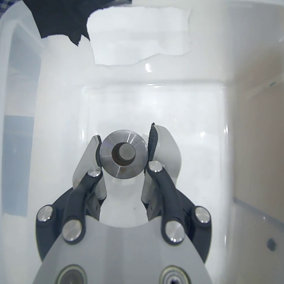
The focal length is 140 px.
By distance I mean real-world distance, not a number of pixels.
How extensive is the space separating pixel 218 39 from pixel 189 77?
0.06 meters

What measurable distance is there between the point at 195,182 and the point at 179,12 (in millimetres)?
153

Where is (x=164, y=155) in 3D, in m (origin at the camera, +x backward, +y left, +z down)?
(-0.100, -0.016, 0.009)

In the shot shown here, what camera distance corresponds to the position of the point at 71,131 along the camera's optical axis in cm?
15.7

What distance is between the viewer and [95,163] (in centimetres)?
9.5

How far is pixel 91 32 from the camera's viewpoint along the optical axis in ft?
0.27

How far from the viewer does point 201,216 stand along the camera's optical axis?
7.1cm

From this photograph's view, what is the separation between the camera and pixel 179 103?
16.1 cm

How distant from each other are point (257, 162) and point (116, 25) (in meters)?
0.16

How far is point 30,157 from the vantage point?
0.499 feet

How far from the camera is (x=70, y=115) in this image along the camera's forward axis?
6.18 inches

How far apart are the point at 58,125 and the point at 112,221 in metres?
0.13

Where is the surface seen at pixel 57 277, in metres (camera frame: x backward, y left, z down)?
(-0.043, 0.029, 0.047)

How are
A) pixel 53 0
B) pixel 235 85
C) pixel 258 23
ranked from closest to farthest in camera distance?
1. pixel 53 0
2. pixel 258 23
3. pixel 235 85

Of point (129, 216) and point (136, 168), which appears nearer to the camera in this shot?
point (136, 168)

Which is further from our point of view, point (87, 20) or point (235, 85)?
point (235, 85)

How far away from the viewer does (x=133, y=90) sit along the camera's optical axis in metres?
0.16
